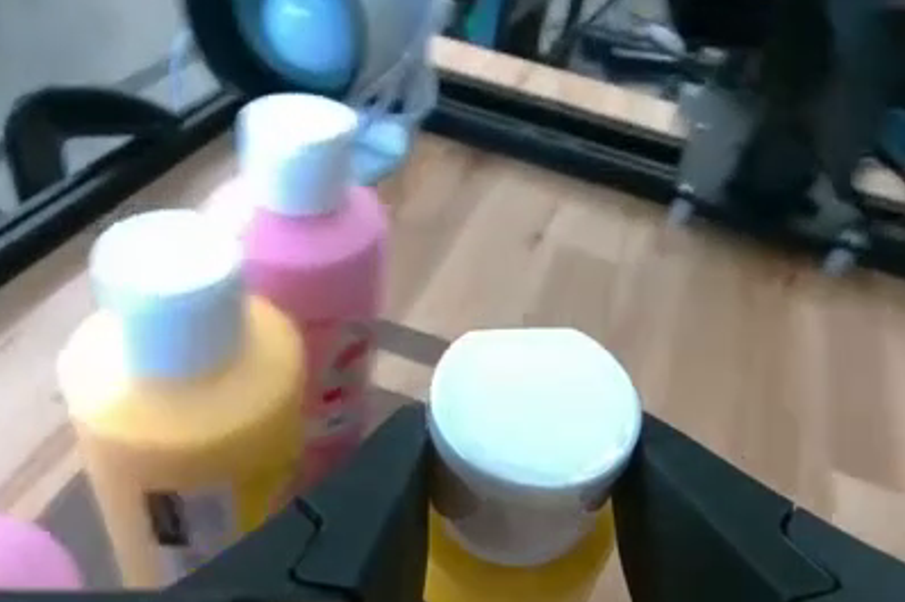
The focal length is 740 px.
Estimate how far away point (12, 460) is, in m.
0.293
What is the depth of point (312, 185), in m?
0.188
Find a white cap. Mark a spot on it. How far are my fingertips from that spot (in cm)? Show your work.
Where the fingertips would meet: at (523, 457), depth ~ 11.0 cm
White cap: at (533, 394), depth ~ 9.6 cm
Ahead = object depth - fingertip depth = 9.6 - 11.0 = -1.4 cm
Right of the fingertips ~ 0.0 cm
Down from the fingertips ~ -1.0 cm
Distance = sqrt(ahead**2 + right**2 + down**2) = sqrt((-1.4)**2 + 0.0**2 + (-1.0)**2) = 1.7 cm
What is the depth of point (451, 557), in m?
0.107
